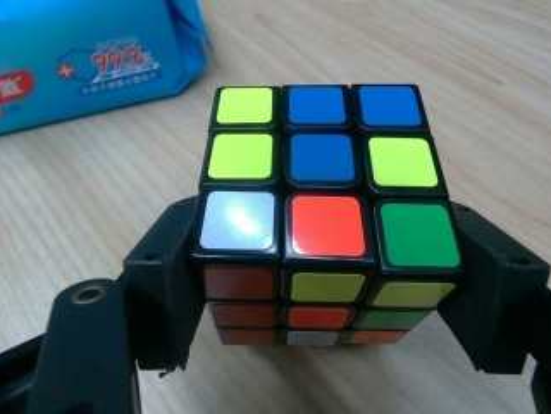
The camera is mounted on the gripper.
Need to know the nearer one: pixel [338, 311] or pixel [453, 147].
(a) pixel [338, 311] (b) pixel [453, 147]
(a) pixel [338, 311]

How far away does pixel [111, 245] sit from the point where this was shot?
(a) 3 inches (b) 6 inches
(b) 6 inches

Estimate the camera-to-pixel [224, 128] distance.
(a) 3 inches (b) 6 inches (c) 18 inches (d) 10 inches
(a) 3 inches

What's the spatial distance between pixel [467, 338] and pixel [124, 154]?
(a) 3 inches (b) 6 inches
(b) 6 inches

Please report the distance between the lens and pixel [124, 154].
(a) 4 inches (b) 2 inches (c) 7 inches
(c) 7 inches

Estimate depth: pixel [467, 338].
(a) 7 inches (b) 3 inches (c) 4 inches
(b) 3 inches

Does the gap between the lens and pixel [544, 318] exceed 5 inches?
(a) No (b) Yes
(a) No

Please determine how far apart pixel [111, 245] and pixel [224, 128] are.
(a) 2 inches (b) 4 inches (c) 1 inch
(b) 4 inches

